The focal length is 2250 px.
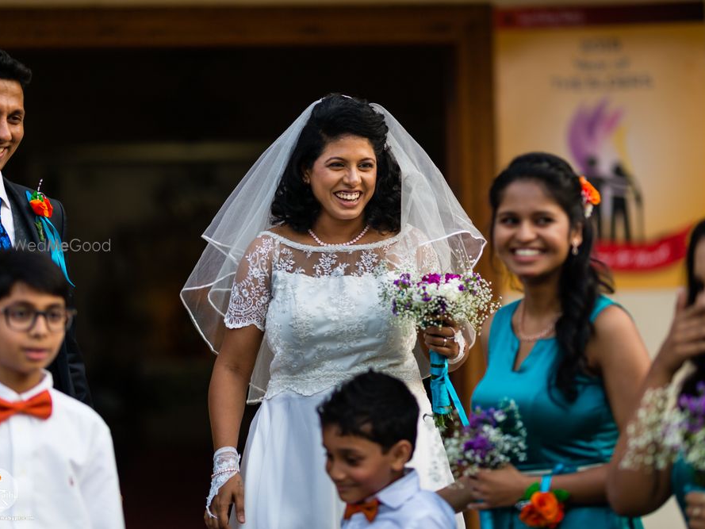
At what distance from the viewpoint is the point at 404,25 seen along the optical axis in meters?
12.9

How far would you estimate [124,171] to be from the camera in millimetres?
25540

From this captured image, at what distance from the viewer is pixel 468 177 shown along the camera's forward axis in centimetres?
1288

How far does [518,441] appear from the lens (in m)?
6.14

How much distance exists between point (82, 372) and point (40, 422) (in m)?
1.81

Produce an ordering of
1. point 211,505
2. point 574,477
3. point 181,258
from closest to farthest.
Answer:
point 574,477, point 211,505, point 181,258

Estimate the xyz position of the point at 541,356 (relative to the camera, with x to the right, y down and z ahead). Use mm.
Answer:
(524, 256, 6244)

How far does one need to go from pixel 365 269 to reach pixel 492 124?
4.98m

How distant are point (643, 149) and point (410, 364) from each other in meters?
5.31

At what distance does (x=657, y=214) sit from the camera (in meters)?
12.9

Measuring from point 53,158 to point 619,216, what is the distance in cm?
1234

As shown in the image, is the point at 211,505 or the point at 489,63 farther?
the point at 489,63

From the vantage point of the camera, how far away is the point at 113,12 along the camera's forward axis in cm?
1278

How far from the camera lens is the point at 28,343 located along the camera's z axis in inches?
238

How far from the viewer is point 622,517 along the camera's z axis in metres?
6.08

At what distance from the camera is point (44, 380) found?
20.6 ft

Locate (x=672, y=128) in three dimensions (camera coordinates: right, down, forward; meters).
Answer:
(1.84, -0.79, 12.94)

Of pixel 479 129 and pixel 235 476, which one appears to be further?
pixel 479 129

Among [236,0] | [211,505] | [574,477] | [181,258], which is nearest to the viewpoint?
[574,477]

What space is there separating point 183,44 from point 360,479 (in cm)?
688

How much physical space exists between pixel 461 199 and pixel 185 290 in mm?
4457

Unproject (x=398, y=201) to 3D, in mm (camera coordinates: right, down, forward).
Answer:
(170, -234, 8290)

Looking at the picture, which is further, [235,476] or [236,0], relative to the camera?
[236,0]
